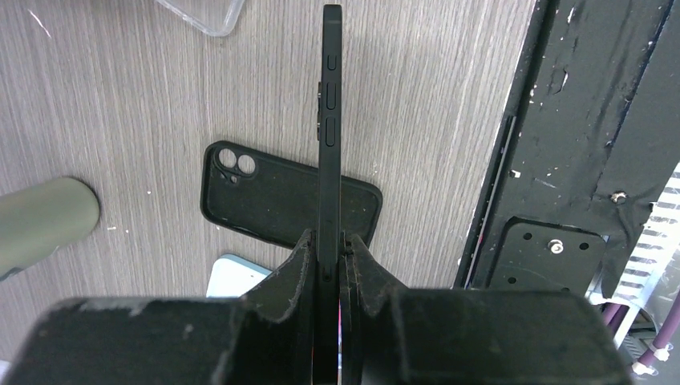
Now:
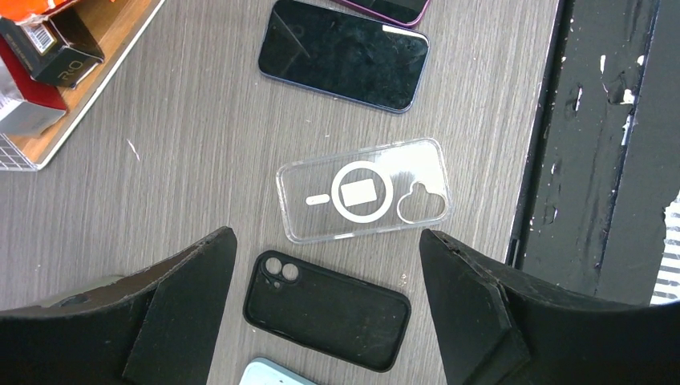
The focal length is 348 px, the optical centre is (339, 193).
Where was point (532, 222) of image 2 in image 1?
[533, 92]
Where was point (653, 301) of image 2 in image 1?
[669, 184]
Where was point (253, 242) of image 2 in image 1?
[202, 132]
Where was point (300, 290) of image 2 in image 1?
[259, 184]
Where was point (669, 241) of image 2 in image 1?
out of view
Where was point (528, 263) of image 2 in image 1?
[523, 145]
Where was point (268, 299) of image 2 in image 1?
[226, 195]
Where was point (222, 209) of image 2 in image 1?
[161, 100]
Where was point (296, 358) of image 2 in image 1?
[264, 254]
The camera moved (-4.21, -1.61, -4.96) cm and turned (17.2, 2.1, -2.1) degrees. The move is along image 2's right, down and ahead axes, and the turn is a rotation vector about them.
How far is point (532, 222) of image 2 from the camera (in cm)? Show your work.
Same point in image 1: (533, 92)
Lens distortion: small
Corrected for the turn = (533, 92) rotated by (-17.2, -2.1, 2.1) degrees = (511, 206)
Shift in x = 511 - 532 = -21 px
Pixels from centre = 511 - 339 = 172 px
Depth = (focal length × move right - pixels from centre × move ahead) / shift = (348 × (-4.21) - 172 × (-4.96)) / (-21) = (-1465.08 - (-853.12)) / (-21) = -611.96 / (-21) = 29.1 cm
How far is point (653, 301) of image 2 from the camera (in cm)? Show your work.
Same point in image 1: (669, 184)
Lens distortion: small
Corrected for the turn = (669, 184) rotated by (-17.2, -2.1, 2.1) degrees = (657, 302)
Shift in x = 657 - 653 = 4 px, too small to triangulate
Depth by eye ≈ 27.9 cm
